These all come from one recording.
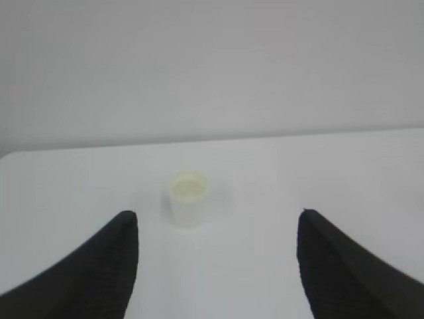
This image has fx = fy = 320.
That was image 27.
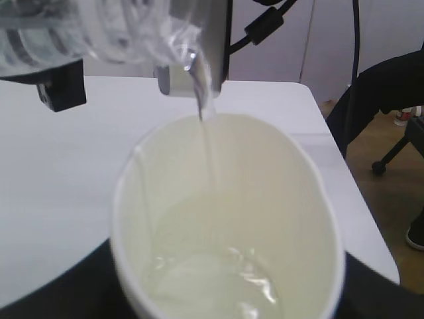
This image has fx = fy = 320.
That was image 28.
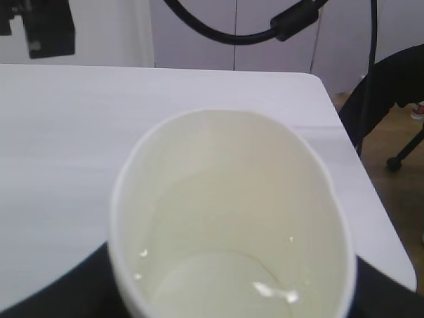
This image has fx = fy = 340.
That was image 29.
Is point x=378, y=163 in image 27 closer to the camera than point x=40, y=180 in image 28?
No
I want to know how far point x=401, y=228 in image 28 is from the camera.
About 1092 millimeters
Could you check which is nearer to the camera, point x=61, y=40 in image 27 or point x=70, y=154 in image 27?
Point x=61, y=40 in image 27
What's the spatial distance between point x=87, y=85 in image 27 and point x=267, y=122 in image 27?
About 387 millimeters
